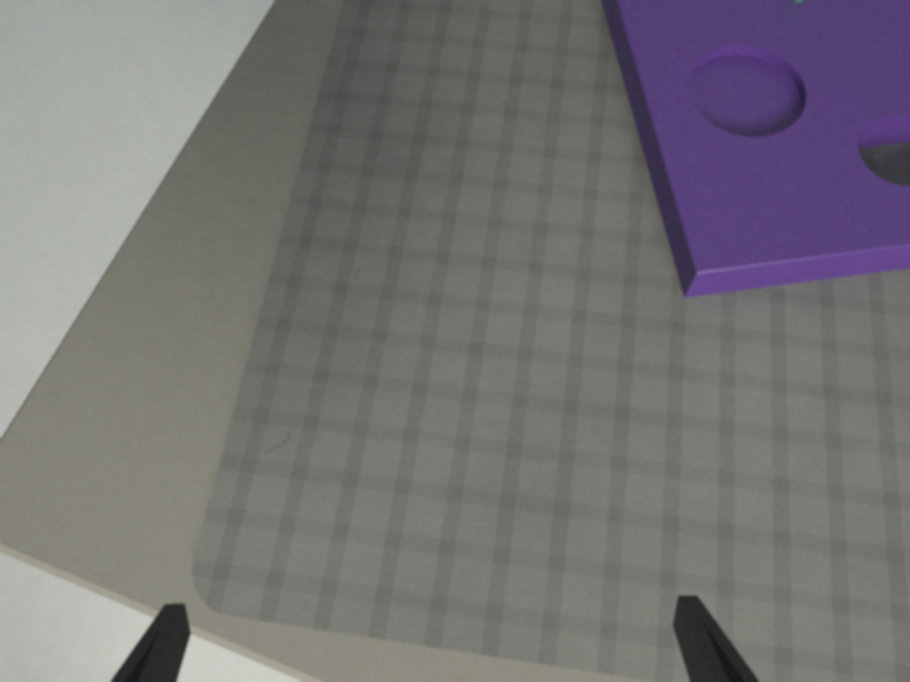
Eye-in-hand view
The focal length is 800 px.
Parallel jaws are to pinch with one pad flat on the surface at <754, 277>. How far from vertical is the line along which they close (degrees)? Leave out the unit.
90
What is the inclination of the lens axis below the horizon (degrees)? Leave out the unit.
66
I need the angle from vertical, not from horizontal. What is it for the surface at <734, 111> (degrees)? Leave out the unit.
90
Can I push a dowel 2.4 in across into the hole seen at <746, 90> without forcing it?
no
